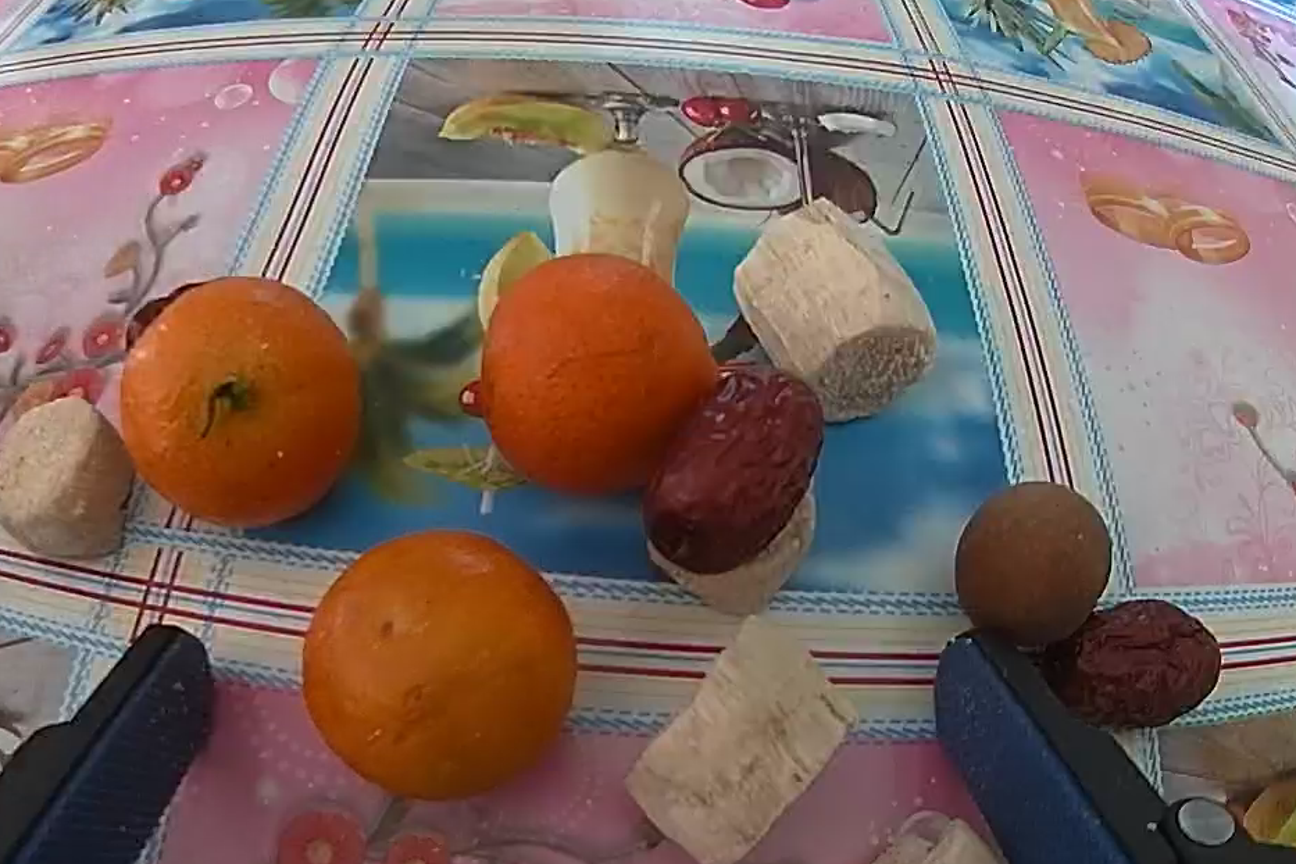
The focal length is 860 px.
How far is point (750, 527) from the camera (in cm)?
10.2
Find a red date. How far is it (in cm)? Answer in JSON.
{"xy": [731, 481], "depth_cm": 10.0}
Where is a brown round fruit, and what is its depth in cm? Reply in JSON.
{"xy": [1032, 563], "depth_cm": 10.3}
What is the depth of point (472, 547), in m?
0.10
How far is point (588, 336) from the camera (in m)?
0.11
